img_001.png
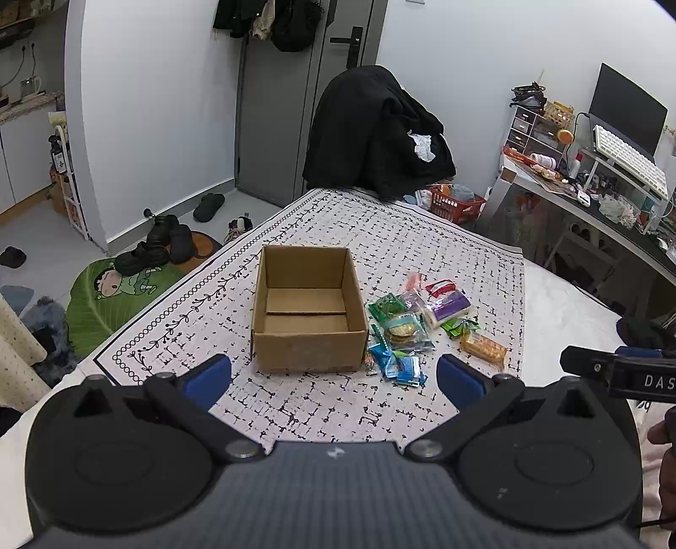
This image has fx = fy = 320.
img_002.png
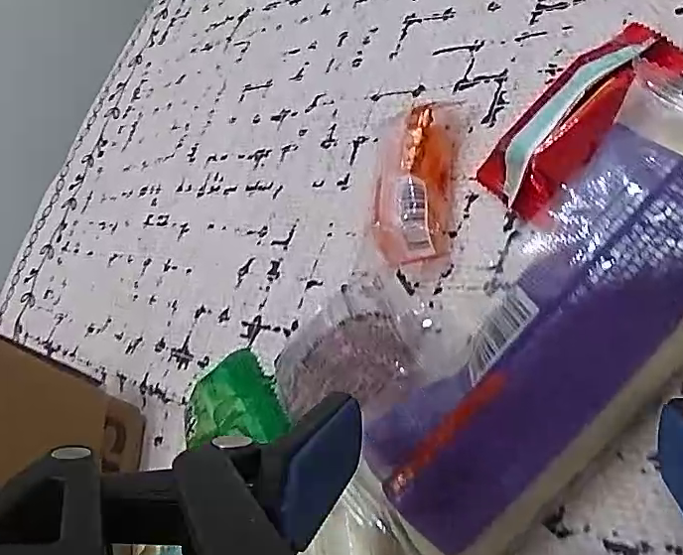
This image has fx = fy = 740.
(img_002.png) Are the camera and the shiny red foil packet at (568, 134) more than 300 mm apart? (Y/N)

N

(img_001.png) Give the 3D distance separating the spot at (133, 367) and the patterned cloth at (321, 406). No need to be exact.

Estimated: 297 mm.

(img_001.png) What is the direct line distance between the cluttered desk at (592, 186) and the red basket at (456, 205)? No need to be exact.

~552 mm

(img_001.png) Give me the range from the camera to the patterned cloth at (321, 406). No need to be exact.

Around 421 mm.

